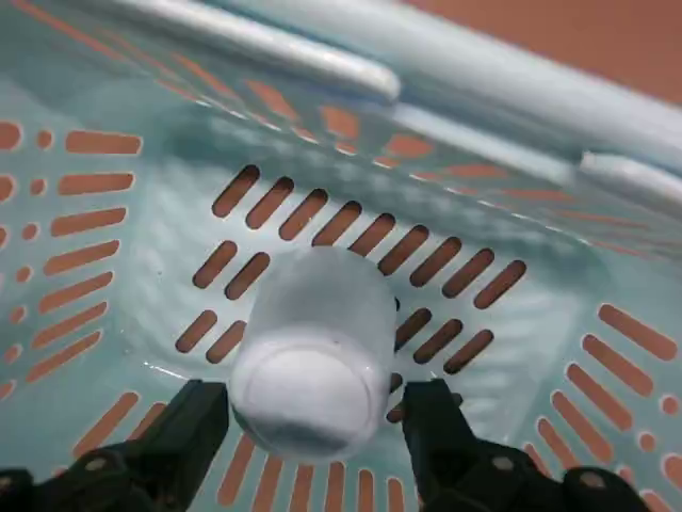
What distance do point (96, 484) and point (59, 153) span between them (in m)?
0.115

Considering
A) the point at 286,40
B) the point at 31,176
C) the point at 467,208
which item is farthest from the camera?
the point at 467,208

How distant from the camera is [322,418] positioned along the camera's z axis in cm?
12.9

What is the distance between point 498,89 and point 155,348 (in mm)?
232

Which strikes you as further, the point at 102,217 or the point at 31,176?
the point at 102,217

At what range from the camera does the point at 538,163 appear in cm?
7.3

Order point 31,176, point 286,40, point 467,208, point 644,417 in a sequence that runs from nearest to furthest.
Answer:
point 286,40, point 31,176, point 644,417, point 467,208

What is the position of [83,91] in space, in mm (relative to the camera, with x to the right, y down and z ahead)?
(-90, -59, 142)

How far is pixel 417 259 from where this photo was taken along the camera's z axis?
21.5 cm

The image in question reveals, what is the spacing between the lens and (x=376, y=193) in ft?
0.679

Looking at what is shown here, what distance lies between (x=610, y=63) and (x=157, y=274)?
0.249 m

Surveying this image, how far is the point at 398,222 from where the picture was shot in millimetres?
210

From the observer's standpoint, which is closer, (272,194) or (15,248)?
(15,248)

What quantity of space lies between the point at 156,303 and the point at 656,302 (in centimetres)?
24.2

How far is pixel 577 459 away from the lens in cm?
18.7

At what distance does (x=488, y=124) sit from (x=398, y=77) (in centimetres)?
1.7

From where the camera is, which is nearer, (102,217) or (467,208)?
(102,217)

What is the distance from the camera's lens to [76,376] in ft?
0.658

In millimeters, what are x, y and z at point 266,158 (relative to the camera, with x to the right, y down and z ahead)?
(-39, -51, 205)

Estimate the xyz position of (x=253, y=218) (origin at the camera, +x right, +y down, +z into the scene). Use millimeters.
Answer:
(-47, -22, 214)

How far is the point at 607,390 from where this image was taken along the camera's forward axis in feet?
0.598

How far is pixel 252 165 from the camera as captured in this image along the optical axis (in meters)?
0.207

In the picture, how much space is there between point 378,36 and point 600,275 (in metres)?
0.196
